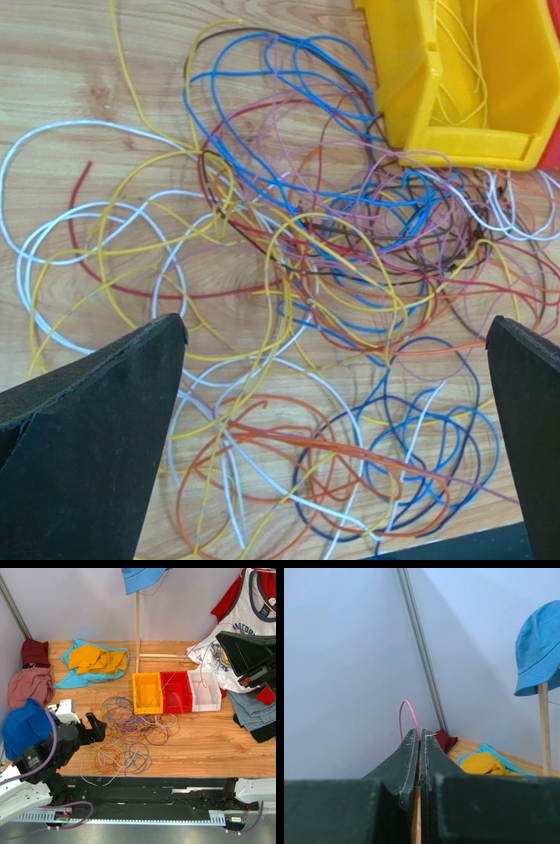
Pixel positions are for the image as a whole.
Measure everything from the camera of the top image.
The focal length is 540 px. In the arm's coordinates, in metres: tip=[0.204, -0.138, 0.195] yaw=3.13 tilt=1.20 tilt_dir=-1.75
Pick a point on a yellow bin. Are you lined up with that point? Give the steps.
Yellow bin: at (473, 72)
Where the gripper would land if lowered straight down: (209, 381)
Error right in the picture ≈ 0.195 m
Error up in the picture ≈ 0.260 m
Picture right, in the arm's axes = (cos(yaw), sin(yaw)) = (cos(3.13), sin(3.13)) = (-1.000, 0.012)
Picture up, in the arm's axes = (-sin(yaw), cos(yaw)) = (-0.012, -1.000)
Move = error right * picture right + error up * picture up = 0.195 * (-1.000, 0.012) + 0.260 * (-0.012, -1.000) = (-0.198, -0.258) m
Goal = tip + move = (0.204, -0.138) + (-0.198, -0.258) = (0.006, -0.396) m
Length of the move = sqrt((-0.198)^2 + (-0.258)^2) = 0.325 m
Lined up (within 0.02 m)? 0.325 >= 0.02, so no
